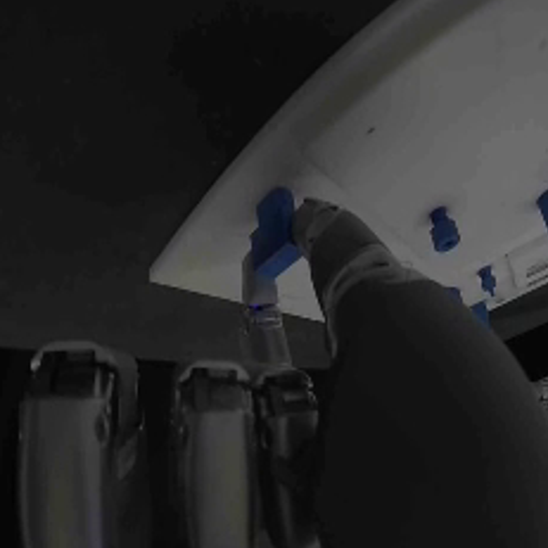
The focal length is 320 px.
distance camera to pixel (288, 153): 12.0 centimetres
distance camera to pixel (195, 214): 14.5 centimetres
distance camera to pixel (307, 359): 39.5 centimetres
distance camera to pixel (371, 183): 11.7 centimetres
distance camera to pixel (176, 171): 12.7 centimetres
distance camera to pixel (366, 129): 9.5 centimetres
